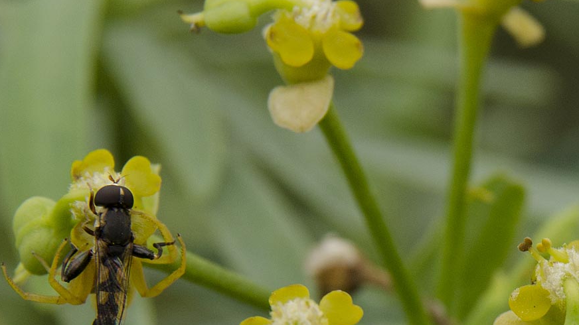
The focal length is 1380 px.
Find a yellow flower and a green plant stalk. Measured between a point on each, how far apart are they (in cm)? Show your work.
Yellow flower: at (82, 236), depth ≈ 8.5 cm
Green plant stalk: at (462, 144), depth ≈ 10.2 cm
Offset across the image ≈ 2.6 cm
Depth offset = 10.2 - 8.5 = 1.7 cm
Distance = √(offset across the image² + depth offset²) = √(2.6² + 1.7²) = 3.1 cm
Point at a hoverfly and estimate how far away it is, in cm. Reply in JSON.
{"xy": [107, 264], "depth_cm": 8.5}
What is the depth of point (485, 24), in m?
0.103
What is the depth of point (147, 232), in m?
0.086
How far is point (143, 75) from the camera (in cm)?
14.0
